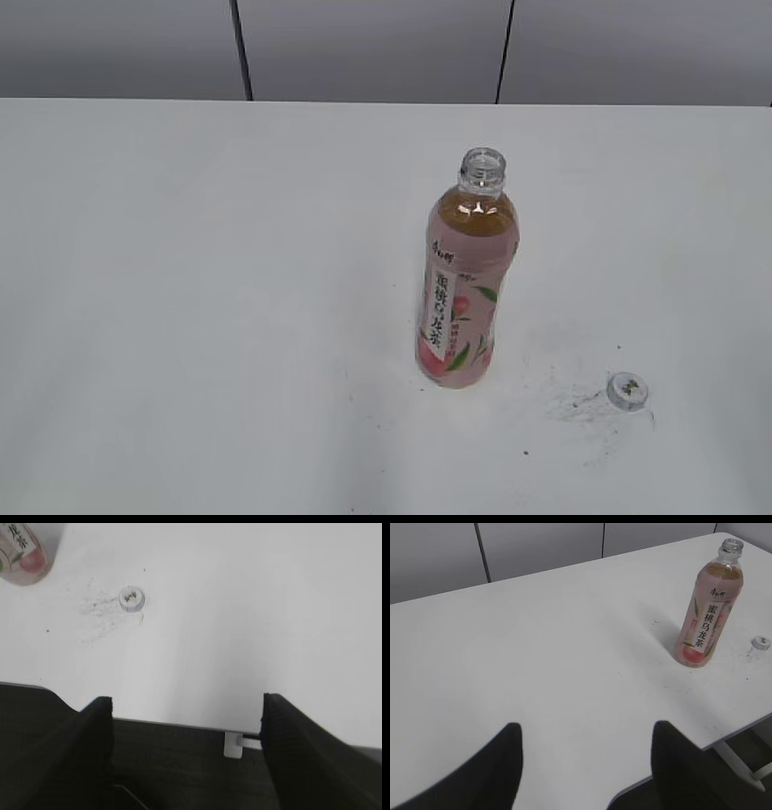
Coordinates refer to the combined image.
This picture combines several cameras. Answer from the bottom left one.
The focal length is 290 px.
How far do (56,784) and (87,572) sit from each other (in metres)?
0.349

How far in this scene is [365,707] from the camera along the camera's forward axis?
13.09 inches

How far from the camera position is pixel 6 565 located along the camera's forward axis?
0.326 m

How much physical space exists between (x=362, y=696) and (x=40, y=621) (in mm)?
384

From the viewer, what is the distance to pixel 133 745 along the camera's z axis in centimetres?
107.2

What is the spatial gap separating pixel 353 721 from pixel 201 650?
18.6 centimetres

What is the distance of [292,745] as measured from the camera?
91mm

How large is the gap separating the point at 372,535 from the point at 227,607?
23.5 cm

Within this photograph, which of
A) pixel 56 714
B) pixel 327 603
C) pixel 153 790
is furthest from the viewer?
pixel 56 714

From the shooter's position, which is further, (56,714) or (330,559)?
(56,714)

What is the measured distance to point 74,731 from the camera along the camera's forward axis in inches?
3.50

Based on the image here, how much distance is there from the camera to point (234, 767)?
105.3cm

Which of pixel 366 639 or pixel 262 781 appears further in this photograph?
pixel 262 781

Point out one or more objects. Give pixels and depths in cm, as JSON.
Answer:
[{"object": "small white bracket", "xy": [234, 745], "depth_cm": 106.9}]

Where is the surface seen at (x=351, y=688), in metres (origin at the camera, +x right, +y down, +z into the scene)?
(0.182, 0.038, 0.339)

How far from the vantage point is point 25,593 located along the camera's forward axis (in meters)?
0.364

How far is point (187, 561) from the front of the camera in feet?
1.267

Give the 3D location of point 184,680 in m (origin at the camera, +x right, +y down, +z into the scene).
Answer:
(-0.009, 0.028, 0.336)
